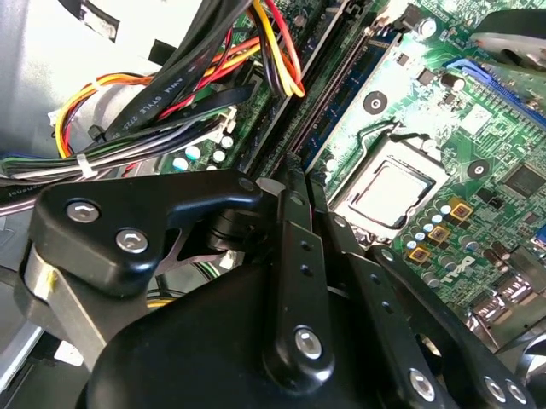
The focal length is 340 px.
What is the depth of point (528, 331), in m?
0.185
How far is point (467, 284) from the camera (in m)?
0.235
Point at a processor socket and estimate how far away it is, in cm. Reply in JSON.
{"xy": [398, 178], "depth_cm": 18.5}
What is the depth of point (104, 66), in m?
0.174
